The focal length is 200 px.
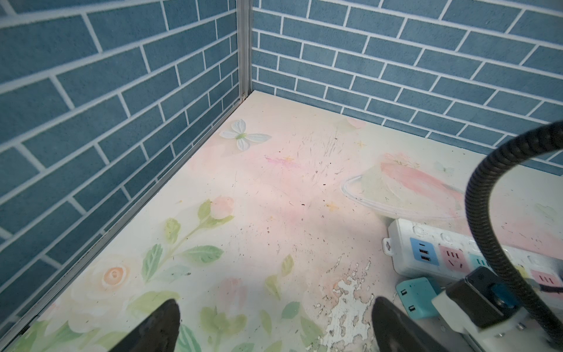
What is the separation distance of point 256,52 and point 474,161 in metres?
0.628

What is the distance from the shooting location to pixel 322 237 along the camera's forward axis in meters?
0.316

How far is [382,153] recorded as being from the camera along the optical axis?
47.4 cm

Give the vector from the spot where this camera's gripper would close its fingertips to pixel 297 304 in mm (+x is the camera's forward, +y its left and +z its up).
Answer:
(158, -28, -88)

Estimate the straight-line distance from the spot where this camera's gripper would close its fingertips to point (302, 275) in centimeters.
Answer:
19.5

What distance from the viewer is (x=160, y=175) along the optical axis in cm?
41.8

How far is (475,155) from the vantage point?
1.674 feet

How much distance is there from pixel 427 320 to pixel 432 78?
499 millimetres

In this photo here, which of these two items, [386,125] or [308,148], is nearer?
[308,148]

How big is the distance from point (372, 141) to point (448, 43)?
0.233m

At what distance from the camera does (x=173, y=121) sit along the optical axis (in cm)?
41.2

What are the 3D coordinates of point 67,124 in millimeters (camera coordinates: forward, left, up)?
(237, 250, 73)

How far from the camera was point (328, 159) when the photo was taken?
0.440 meters

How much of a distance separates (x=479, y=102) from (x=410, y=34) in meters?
0.242

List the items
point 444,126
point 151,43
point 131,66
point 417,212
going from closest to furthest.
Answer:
point 131,66 → point 151,43 → point 417,212 → point 444,126

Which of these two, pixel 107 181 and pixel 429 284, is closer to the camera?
pixel 429 284

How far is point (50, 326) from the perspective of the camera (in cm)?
21.4

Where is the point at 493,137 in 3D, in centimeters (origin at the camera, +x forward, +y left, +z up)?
(52.5, -58.3, 12.8)

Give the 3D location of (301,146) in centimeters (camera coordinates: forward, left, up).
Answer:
(46.2, -6.2, 9.1)

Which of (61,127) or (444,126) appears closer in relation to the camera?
(61,127)

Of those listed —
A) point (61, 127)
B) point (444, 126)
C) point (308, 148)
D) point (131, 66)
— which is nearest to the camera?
point (61, 127)

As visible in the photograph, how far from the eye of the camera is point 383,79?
506 mm

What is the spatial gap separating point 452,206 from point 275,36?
54.3 centimetres

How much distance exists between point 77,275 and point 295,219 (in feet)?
0.992

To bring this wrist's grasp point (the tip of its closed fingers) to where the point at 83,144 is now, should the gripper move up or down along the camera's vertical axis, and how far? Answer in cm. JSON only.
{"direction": "up", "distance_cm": 10.6}

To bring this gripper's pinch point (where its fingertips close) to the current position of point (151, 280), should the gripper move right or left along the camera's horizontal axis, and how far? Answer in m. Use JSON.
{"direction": "left", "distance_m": 0.158}

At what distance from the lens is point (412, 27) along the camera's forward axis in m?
0.424
